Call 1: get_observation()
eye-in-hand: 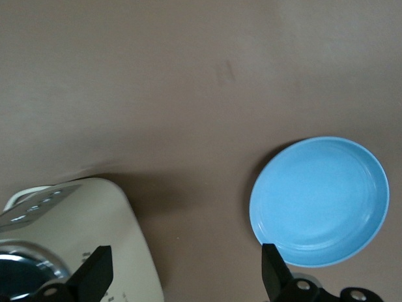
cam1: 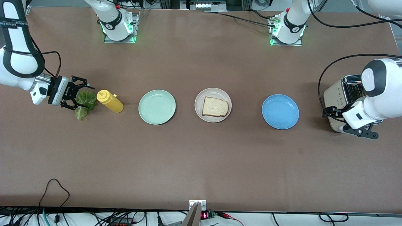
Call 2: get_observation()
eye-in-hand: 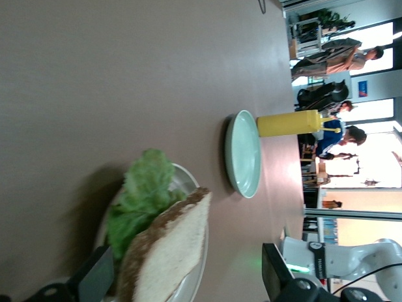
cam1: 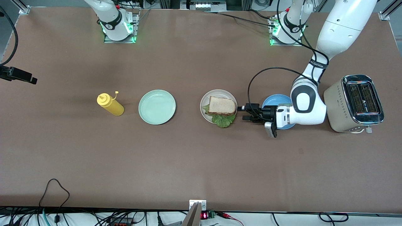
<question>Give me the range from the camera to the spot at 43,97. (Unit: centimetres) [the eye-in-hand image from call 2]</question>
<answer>~21.1 cm.</answer>
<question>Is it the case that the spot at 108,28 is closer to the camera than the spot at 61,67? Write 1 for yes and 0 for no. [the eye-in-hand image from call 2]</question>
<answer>0</answer>
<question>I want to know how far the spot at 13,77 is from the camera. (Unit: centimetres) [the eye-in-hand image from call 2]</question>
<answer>~19.2 cm.</answer>
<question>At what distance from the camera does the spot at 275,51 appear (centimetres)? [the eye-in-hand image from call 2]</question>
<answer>~110.0 cm.</answer>
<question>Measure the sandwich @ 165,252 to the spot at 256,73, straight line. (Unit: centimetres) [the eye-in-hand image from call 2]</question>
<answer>~68.8 cm.</answer>
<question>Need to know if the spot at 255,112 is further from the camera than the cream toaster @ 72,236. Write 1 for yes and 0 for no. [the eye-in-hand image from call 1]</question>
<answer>1</answer>
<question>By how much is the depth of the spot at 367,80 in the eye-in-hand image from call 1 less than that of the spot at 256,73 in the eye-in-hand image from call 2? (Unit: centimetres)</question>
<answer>45.8 cm.</answer>
